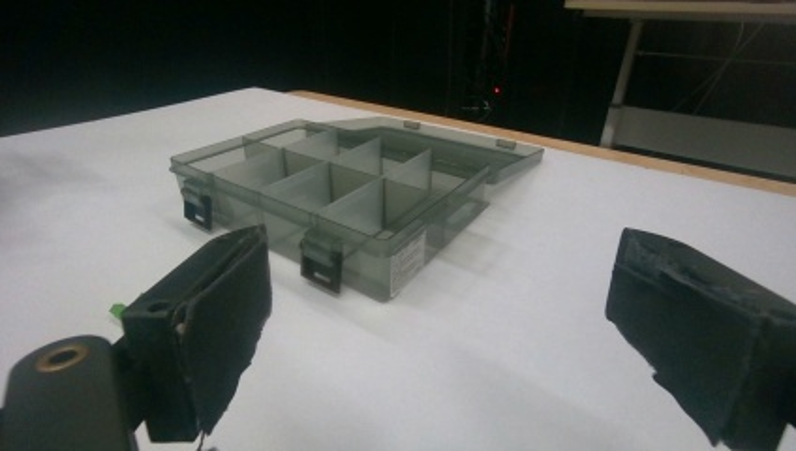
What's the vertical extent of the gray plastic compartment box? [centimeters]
Around 4.2 cm
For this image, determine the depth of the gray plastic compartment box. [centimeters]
Around 26.2 cm
